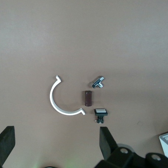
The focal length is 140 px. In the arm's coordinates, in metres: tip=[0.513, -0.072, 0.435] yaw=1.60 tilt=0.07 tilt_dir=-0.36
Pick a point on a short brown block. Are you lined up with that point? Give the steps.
Short brown block: at (87, 98)
Where the gripper would land: (66, 79)
Gap right in the picture ≈ 0.086 m
Gap up in the picture ≈ -0.076 m
Picture right, in the arm's axes = (cos(yaw), sin(yaw)) = (cos(1.60), sin(1.60)) = (-0.029, 1.000)
Picture up, in the arm's axes = (-sin(yaw), cos(yaw)) = (-1.000, -0.029)
Move = gap right * picture right + gap up * picture up = 0.086 * (-0.029, 1.000) + (-0.076) * (-1.000, -0.029) = (0.074, 0.088) m
Target = tip + move = (0.513, -0.072) + (0.074, 0.088) = (0.587, 0.016) m
Length of the move = sqrt(0.074^2 + 0.088^2) = 0.115 m
Lined up (within 0.02 m)? 0.115 >= 0.02, so no
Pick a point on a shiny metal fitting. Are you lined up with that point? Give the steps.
Shiny metal fitting: at (98, 81)
Where the gripper would land: (66, 79)
Gap right in the picture ≈ 0.127 m
Gap up in the picture ≈ -0.011 m
Picture right, in the arm's axes = (cos(yaw), sin(yaw)) = (cos(1.60), sin(1.60)) = (-0.029, 1.000)
Picture up, in the arm's axes = (-sin(yaw), cos(yaw)) = (-1.000, -0.029)
Move = gap right * picture right + gap up * picture up = 0.127 * (-0.029, 1.000) + (-0.011) * (-1.000, -0.029) = (0.007, 0.127) m
Target = tip + move = (0.513, -0.072) + (0.007, 0.127) = (0.520, 0.055) m
Length of the move = sqrt(0.007^2 + 0.127^2) = 0.127 m
Lined up (within 0.02 m)? 0.127 >= 0.02, so no
